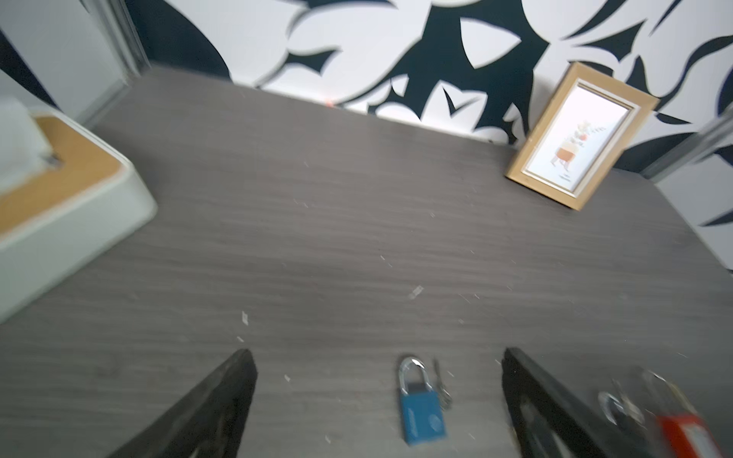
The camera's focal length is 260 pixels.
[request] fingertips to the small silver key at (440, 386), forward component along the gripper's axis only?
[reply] 9.9 cm
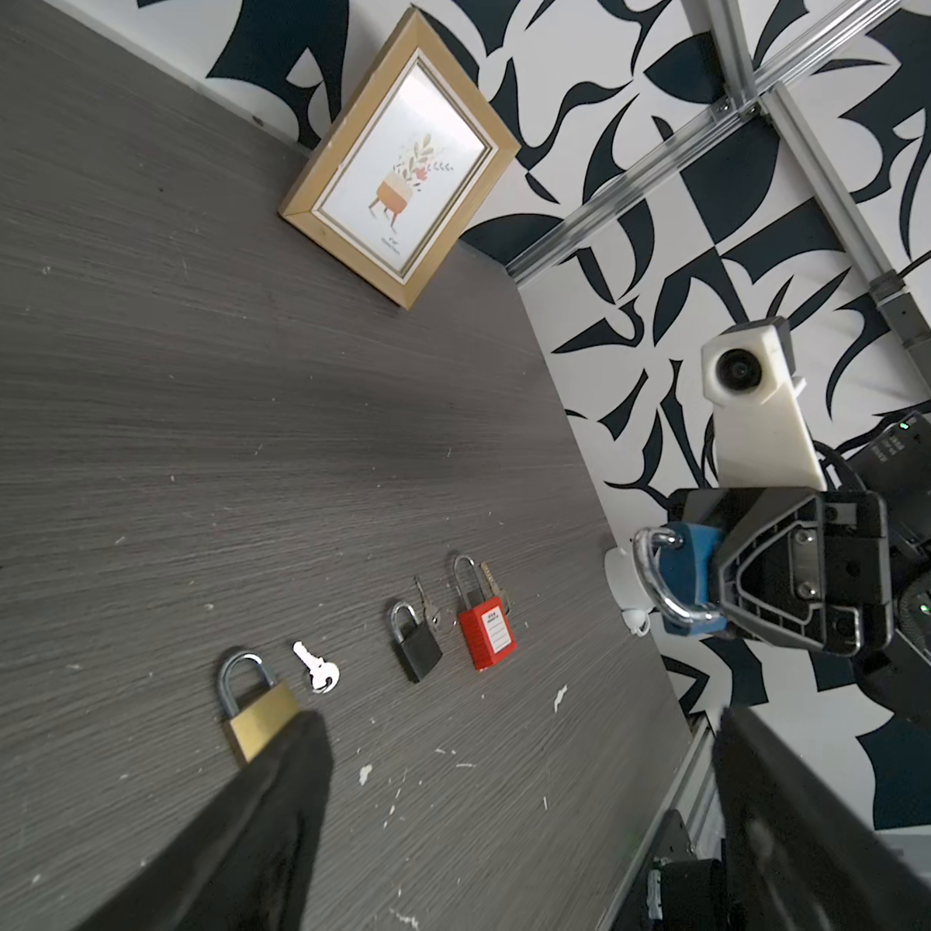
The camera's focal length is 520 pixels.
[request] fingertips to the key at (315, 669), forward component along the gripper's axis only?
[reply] 16.3 cm
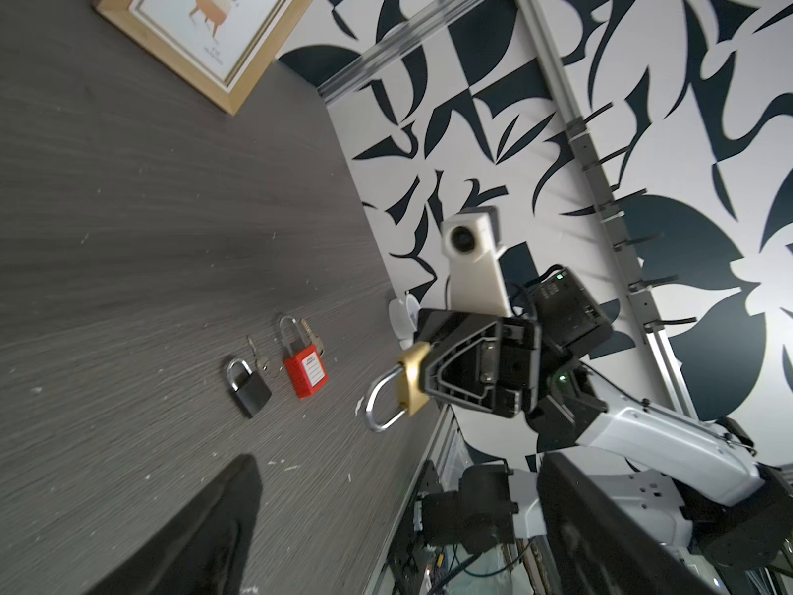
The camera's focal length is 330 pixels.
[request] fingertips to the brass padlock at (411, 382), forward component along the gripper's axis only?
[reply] 8.6 cm
